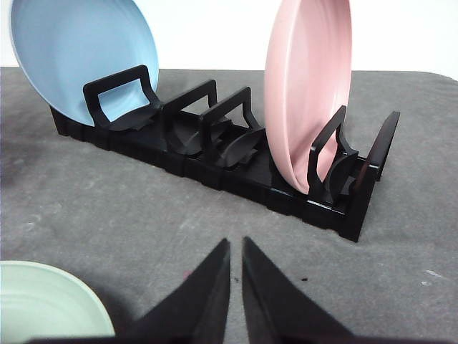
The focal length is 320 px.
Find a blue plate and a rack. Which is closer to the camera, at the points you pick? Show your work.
Blue plate: pixel (79, 56), depth ≈ 41.6 cm
Rack: pixel (236, 153), depth ≈ 36.6 cm
Depths: 36.6 < 41.6
Closer to the camera: rack
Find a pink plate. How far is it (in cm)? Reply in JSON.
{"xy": [308, 87], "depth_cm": 34.0}
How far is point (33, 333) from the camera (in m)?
0.203
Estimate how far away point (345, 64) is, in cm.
37.2
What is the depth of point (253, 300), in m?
0.082
